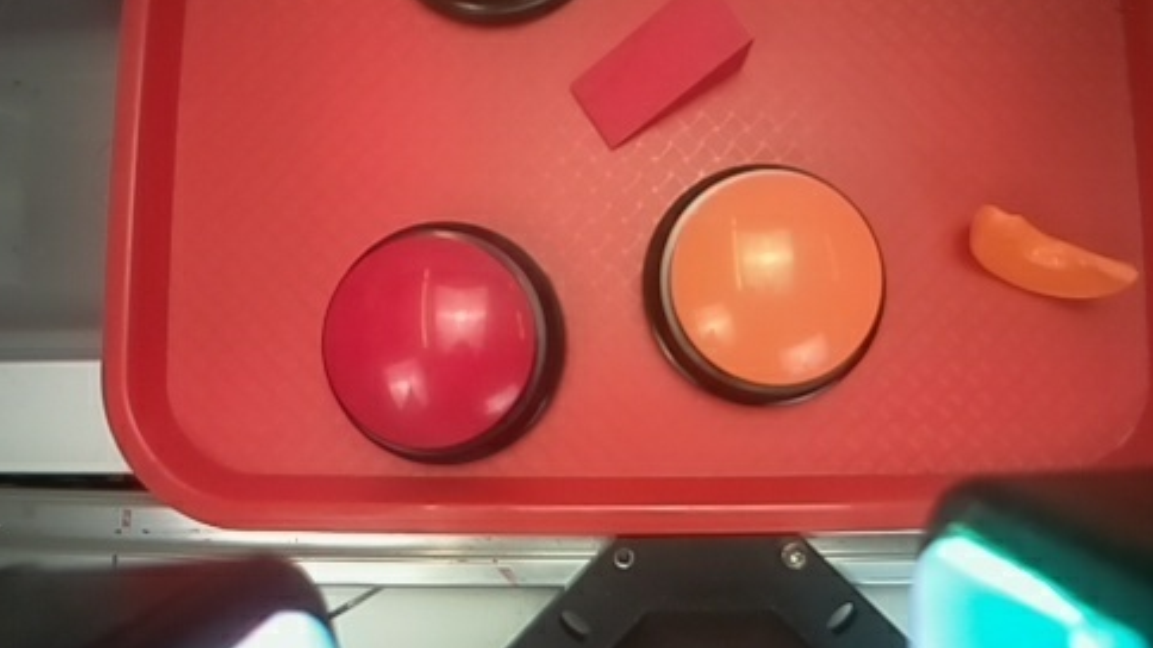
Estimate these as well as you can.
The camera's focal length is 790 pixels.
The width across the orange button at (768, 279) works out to 7.5 centimetres.
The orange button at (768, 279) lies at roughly 26.2 centimetres from the camera.
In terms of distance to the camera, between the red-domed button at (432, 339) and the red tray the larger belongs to the red tray.
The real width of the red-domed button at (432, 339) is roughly 7.4 centimetres.
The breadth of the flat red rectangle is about 3.3 centimetres.
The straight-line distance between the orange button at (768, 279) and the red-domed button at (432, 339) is 11.3 centimetres.
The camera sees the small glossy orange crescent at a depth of 27.7 centimetres.
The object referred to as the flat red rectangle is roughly 6.5 centimetres long.
